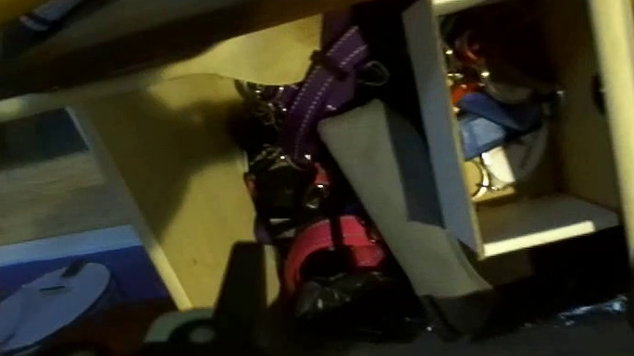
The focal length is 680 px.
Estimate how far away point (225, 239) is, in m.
0.514
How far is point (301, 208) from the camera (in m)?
0.520
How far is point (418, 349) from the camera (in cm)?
51.7
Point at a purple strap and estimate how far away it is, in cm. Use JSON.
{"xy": [318, 97], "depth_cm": 47.5}
